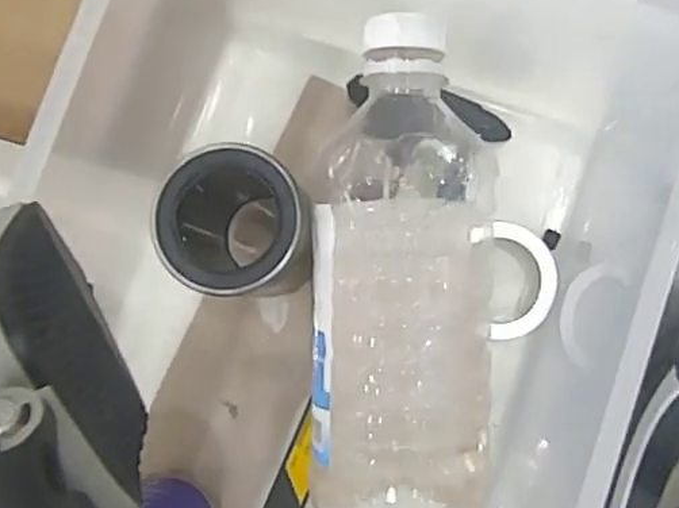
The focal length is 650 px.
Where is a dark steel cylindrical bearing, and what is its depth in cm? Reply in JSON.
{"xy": [230, 222], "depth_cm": 24.2}
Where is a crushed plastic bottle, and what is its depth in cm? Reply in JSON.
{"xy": [399, 311], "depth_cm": 20.6}
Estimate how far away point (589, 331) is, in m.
0.236
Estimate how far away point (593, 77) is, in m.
0.253
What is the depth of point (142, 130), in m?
0.249
